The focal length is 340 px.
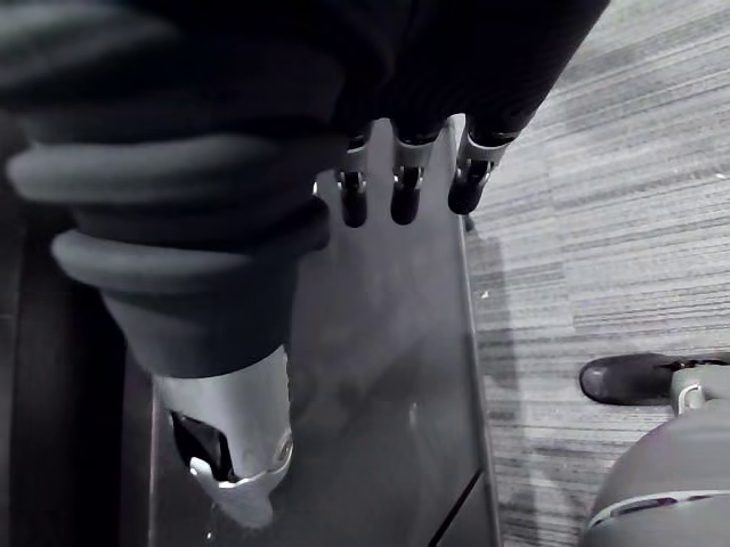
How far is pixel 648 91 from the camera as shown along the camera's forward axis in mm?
569

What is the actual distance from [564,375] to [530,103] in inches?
23.90

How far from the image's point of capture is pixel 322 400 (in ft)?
0.615

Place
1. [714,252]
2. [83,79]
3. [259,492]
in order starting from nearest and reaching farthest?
[83,79]
[259,492]
[714,252]

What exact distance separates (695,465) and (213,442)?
0.752 feet

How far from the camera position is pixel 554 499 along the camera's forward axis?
552 mm

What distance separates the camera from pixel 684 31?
0.553m

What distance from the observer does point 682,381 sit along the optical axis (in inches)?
17.58

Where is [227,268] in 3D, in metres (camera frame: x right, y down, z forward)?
(-0.020, -0.003, 0.053)

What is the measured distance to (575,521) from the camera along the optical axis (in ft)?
1.751

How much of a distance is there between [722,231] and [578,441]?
0.380m

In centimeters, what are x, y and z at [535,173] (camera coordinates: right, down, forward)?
(33.8, -21.2, 64.5)

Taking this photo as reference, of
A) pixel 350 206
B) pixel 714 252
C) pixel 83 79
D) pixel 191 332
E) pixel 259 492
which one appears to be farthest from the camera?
pixel 714 252

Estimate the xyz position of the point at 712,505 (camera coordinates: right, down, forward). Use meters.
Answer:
(0.154, 0.094, 0.141)

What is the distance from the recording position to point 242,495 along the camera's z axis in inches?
3.13

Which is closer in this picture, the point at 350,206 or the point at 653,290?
the point at 350,206

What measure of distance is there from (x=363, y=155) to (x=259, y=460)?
11.5cm

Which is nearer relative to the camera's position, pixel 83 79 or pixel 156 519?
pixel 83 79

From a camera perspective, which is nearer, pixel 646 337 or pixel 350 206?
pixel 350 206

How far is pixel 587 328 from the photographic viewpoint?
1.849ft

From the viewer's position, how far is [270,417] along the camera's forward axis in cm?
7.4

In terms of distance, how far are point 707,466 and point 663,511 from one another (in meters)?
0.039

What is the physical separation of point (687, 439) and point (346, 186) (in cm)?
23.2
